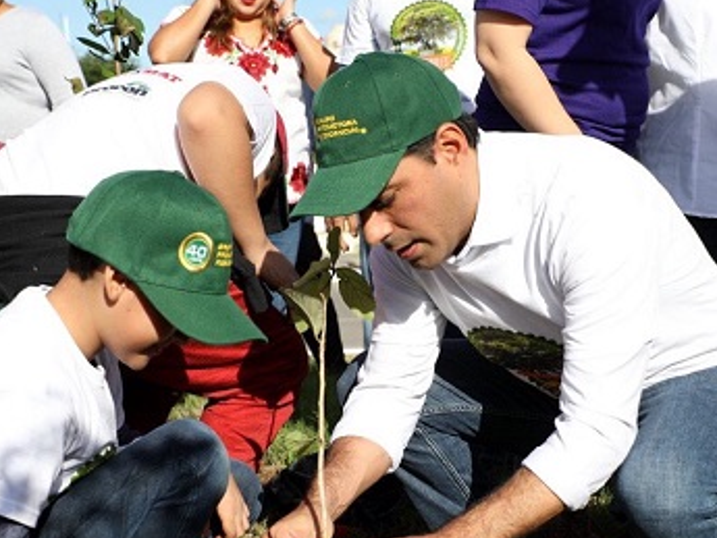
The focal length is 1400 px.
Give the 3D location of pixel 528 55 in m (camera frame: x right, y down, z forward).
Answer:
(0.44, -0.55, 3.62)

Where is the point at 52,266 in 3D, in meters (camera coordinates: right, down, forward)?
(-0.76, -0.01, 3.45)

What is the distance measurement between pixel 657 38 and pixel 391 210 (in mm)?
1492

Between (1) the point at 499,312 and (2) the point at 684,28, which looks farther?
(2) the point at 684,28

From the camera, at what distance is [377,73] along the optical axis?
9.52 feet

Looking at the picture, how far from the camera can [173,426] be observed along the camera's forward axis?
10.2 feet

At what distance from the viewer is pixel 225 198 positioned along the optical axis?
353 cm

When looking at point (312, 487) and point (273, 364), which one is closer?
point (312, 487)

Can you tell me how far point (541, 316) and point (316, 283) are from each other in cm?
56

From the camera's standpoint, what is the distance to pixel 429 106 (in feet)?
9.46

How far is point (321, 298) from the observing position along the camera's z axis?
3059 mm

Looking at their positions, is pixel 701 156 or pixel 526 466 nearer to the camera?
pixel 526 466

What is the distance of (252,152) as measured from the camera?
368 centimetres

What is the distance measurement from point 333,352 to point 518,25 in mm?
3963

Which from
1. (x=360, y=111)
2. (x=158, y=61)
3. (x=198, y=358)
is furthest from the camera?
(x=158, y=61)

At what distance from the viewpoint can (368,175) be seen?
2.84 m

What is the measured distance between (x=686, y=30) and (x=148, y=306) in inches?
77.9

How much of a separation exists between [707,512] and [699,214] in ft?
3.77

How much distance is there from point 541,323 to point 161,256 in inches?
39.1

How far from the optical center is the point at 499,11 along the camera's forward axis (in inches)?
142

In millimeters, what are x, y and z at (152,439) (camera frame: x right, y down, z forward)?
(-455, 377, 3073)

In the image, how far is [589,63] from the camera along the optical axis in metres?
3.83

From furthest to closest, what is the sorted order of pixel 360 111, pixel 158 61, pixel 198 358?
pixel 158 61, pixel 198 358, pixel 360 111
